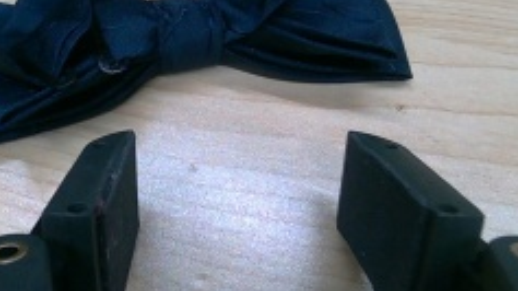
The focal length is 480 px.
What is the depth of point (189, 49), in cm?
12.1
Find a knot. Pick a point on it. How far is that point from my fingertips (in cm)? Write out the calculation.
Where the fingertips would meet: pixel (237, 180), depth ≈ 11.2 cm
Knot: pixel (189, 33), depth ≈ 11.9 cm
Forward = object depth - fingertip depth = 11.9 - 11.2 = 0.7 cm
Right of the fingertips ≈ -1.2 cm
Down from the fingertips ≈ -3.6 cm
Distance = sqrt(forward^2 + right^2 + down^2) = sqrt(0.7^2 + (-1.2)^2 + (-3.6)^2) = 3.9 cm
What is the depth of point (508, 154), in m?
0.12
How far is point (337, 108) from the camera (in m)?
0.13
